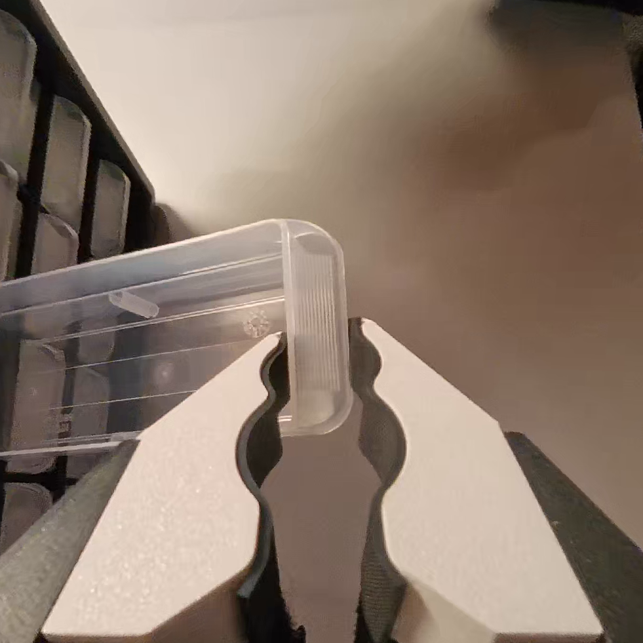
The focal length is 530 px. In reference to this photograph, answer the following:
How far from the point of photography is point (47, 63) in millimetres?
249

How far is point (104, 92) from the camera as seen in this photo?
397 millimetres

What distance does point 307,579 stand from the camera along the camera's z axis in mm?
280

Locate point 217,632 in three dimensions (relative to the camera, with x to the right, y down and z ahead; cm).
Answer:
(-1.4, 4.1, 6.4)

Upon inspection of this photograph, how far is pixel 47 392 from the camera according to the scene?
0.21 metres

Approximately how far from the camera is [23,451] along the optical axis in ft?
0.57

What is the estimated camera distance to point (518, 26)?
39.9 cm

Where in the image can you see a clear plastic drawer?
(125, 340)

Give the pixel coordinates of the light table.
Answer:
[370, 68]

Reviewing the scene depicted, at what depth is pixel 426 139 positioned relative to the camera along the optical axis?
0.37m

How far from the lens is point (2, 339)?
20.7 centimetres

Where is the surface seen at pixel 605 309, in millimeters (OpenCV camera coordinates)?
(172, -3, 327)
